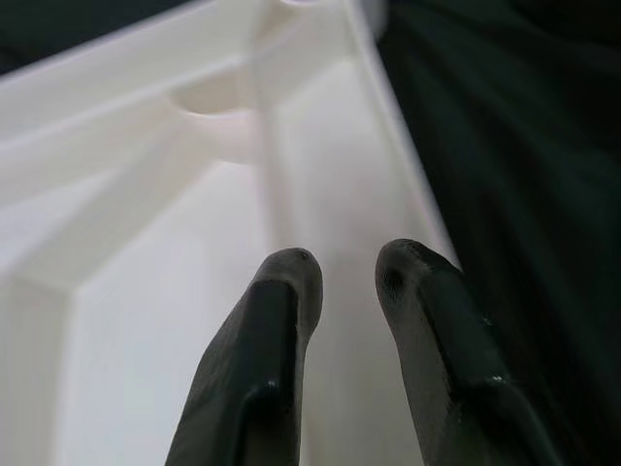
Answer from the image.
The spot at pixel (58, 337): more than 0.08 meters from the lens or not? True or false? True
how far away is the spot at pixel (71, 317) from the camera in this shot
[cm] Approximately 15.9 centimeters
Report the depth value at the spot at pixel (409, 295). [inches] Approximately 3.0 inches
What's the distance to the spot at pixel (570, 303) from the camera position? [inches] Approximately 5.1 inches
